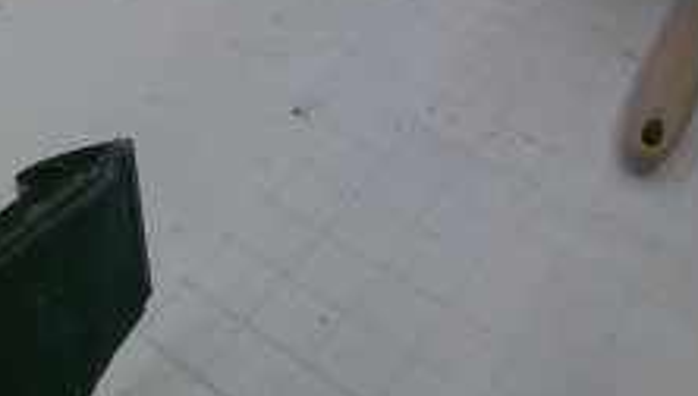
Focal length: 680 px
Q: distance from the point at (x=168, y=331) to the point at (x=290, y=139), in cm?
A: 8.3 cm
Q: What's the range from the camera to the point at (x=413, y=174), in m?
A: 0.243 m
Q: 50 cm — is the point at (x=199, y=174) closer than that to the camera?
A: Yes
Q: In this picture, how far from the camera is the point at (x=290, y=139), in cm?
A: 25.4 cm
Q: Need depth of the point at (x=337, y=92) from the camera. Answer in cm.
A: 27.1 cm
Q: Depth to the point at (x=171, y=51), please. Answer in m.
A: 0.287 m
